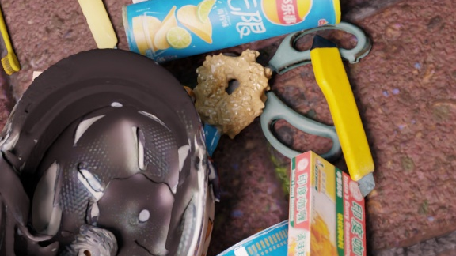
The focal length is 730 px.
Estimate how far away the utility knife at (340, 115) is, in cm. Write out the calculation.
Edge pixels: (315, 35), (367, 196)
True size parallel to the image plane ≈ 16.2 cm
Size in pixels = √((367 - 315)² + (196 - 35)²) = 169 px
Depth = focal length × true size / size in pixels = 730 × 16.2 / 169 = 70.0 cm
